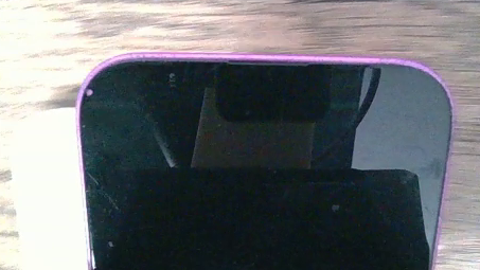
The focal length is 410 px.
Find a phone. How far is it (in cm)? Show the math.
Location: (263, 191)
Edge pixels: (90, 239), (436, 239)
Size in the image = 436 - 90 = 346 px
True size ~ 6.8 cm
Depth = focal length * true size / size in the image = 410 * 6.8 / 346 = 8.1 cm
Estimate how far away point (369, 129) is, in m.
0.076
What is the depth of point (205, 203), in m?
0.079
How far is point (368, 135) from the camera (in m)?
0.076
